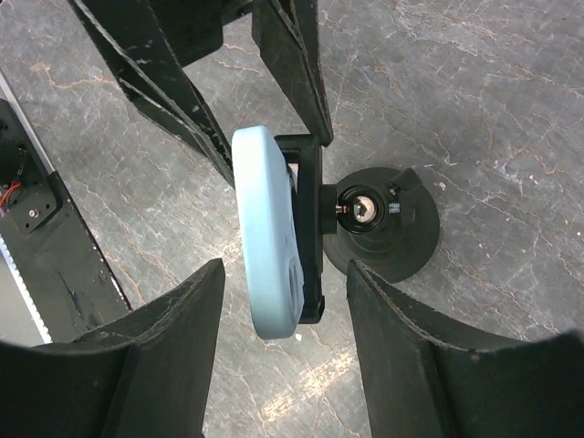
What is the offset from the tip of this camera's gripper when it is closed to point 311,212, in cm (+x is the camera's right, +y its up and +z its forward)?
(1.2, 2.4, 2.2)

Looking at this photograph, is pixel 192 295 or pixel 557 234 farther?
pixel 557 234

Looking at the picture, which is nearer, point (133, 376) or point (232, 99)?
point (133, 376)

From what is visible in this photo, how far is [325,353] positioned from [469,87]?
29.2 centimetres

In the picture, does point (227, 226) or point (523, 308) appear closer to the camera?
point (523, 308)

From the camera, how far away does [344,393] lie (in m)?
0.342

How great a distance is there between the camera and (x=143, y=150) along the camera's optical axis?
43.2cm

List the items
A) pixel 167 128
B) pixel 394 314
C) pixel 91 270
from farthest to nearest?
1. pixel 91 270
2. pixel 167 128
3. pixel 394 314

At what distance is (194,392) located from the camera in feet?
0.340

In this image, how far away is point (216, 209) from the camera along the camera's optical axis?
39.7 cm

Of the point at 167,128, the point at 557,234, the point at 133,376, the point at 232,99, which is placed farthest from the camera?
the point at 232,99

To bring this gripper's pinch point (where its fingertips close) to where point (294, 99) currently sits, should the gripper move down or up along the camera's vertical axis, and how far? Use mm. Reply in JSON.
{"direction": "up", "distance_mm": 84}

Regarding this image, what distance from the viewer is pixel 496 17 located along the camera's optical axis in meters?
0.336

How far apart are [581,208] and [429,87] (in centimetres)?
17.2

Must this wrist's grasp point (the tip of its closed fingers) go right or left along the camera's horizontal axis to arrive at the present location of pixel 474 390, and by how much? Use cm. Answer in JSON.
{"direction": "right", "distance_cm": 2.9}

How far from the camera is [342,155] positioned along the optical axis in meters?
0.364

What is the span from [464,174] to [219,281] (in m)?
0.277

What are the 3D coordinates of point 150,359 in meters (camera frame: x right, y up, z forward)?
(-0.028, -0.028, 0.071)

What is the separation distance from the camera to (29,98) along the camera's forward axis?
0.492 m

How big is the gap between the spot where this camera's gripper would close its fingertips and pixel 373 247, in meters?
0.210

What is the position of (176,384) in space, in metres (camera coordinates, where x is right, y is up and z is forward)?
(-0.028, -0.041, 0.087)

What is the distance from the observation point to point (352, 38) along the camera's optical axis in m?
0.373

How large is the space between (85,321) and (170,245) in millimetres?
146

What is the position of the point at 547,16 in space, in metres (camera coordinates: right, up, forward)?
(0.235, 0.186, 0.324)

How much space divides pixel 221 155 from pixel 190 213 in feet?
0.852

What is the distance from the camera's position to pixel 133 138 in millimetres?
437

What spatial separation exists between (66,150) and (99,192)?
0.270 feet
